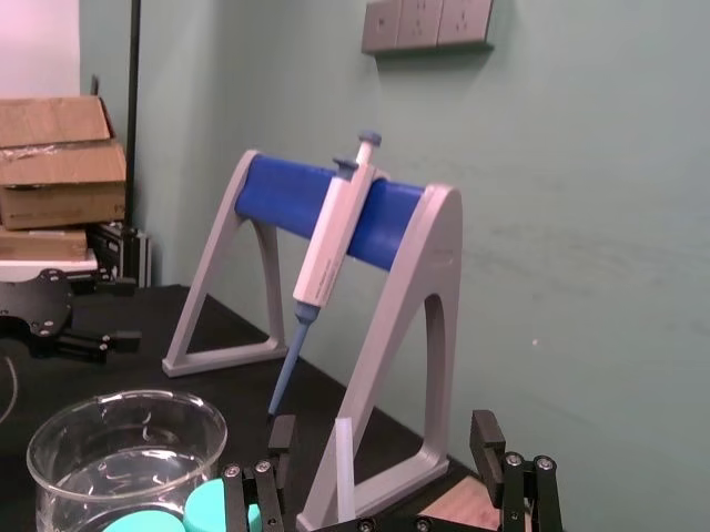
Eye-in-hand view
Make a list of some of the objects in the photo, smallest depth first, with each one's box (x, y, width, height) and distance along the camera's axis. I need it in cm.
- white plastic strip: [335, 418, 21, 105]; 16.8 cm
- clear glass dish: [27, 390, 200, 142]; 25.5 cm
- white and blue pipette: [268, 132, 114, 286]; 33.9 cm
- wall power socket: [437, 0, 56, 45]; 67.5 cm
- wall power socket: [396, 0, 48, 49]; 73.0 cm
- cardboard box: [0, 96, 125, 133]; 152.6 cm
- cardboard box: [0, 227, 87, 33]; 156.1 cm

